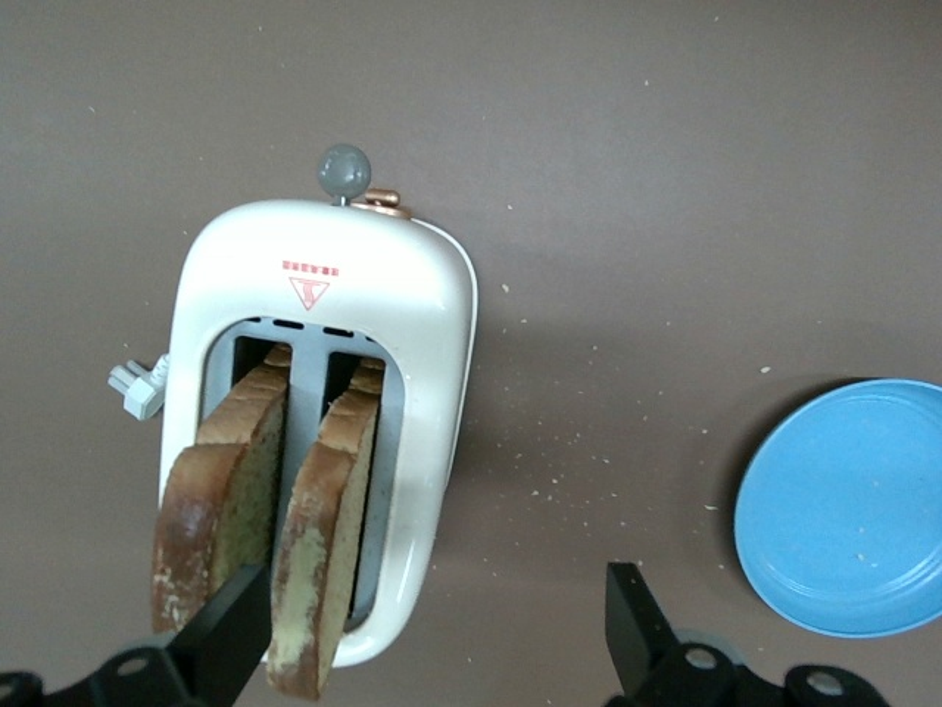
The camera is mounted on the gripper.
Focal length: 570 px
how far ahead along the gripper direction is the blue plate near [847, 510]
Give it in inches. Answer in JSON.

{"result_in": 10}

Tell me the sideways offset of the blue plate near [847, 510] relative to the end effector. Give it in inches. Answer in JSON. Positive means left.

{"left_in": -11}

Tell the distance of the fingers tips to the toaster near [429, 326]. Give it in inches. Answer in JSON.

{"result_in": 4}

